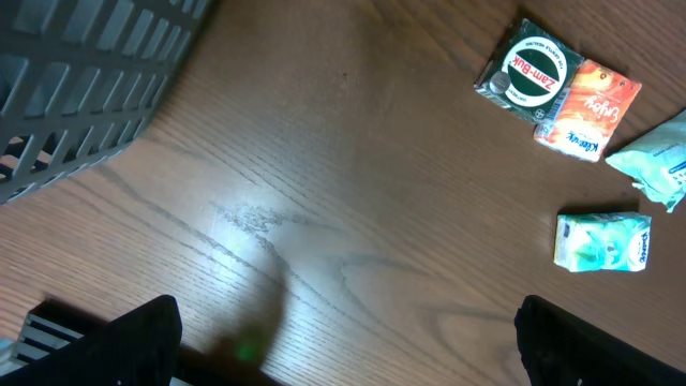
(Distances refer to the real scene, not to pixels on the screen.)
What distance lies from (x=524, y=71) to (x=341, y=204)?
0.195 m

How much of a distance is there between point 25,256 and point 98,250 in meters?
0.071

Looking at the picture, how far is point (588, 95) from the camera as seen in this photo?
0.289 metres

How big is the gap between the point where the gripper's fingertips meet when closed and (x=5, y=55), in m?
0.147

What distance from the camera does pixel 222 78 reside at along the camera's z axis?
30.4 centimetres

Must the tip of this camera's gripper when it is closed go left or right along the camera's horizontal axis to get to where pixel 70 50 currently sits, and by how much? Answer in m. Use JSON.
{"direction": "left", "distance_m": 0.119}

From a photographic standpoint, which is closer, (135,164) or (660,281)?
(135,164)

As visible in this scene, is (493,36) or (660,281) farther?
(660,281)

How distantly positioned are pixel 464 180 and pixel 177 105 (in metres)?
0.272

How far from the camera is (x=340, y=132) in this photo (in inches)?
12.50

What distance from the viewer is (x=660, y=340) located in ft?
1.244

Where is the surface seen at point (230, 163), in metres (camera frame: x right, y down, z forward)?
(-0.106, -0.028, 0.321)

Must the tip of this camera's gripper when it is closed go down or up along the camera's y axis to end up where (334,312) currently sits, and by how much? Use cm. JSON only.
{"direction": "down", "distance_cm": 8.8}

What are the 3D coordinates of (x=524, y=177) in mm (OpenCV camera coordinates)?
(172, -16, 333)

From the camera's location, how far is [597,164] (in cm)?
33.3

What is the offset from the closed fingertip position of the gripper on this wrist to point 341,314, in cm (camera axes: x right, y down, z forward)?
(-0.4, 9.1, 26.4)

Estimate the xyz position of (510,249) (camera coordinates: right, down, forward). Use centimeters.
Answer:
(16.6, 5.6, 34.9)

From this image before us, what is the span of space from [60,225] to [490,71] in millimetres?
419

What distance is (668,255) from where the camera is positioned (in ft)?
1.170

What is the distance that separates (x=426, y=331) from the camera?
0.367 metres

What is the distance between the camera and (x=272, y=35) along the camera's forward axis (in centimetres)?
29.7

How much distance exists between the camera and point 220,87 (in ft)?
1.001

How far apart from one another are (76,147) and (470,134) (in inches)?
11.83

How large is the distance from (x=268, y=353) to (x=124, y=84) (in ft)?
0.942

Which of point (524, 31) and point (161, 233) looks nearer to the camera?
point (524, 31)

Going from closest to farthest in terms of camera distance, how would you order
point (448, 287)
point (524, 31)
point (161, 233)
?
point (524, 31)
point (161, 233)
point (448, 287)

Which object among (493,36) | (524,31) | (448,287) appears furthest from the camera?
(448,287)
